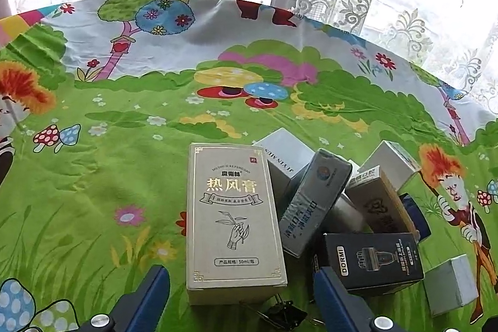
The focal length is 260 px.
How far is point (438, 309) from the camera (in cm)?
16.8
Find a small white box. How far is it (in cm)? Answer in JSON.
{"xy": [399, 166], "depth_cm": 19.2}
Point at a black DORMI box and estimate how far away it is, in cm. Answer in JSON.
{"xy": [371, 263], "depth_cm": 15.3}
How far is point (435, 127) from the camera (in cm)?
33.9
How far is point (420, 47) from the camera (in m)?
0.373
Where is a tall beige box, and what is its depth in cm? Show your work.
Position in the image: (234, 250)
Endpoints: (187, 224), (277, 224)
Span in the image = 277 - 187 = 90 px
Physical span ≈ 5.0 cm
Depth = focal length × physical span / span in the image = 260 × 5.0 / 90 = 14.4 cm
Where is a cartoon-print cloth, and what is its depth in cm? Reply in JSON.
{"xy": [45, 196], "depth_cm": 18.4}
